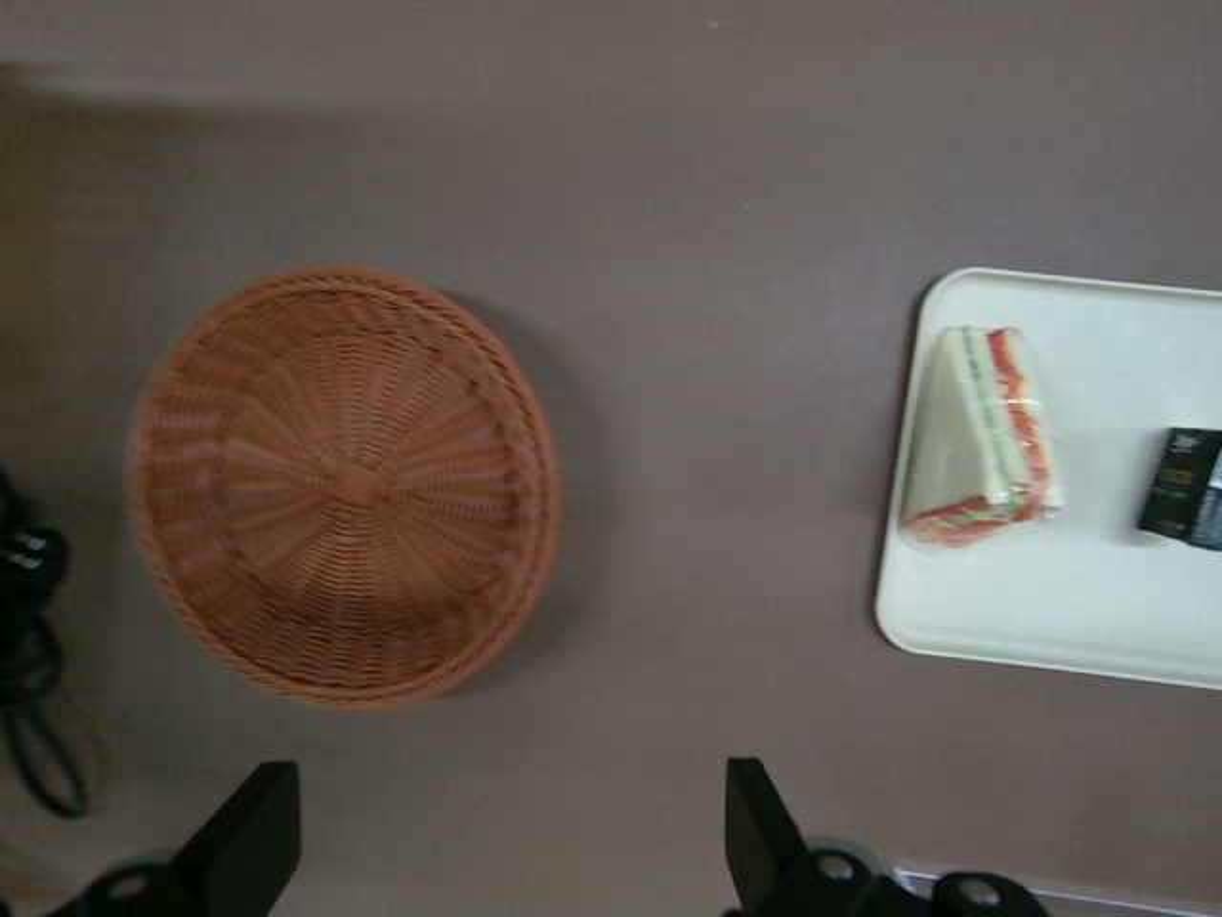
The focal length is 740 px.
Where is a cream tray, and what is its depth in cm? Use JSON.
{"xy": [1108, 612], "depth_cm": 51.4}
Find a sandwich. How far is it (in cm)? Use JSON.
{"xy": [984, 436], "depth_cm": 44.0}
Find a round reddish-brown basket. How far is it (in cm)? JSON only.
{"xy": [344, 488], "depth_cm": 52.5}
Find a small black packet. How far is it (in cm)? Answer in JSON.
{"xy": [1184, 488], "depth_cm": 47.4}
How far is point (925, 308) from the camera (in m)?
0.50
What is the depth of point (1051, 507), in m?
0.41
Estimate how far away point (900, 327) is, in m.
0.50
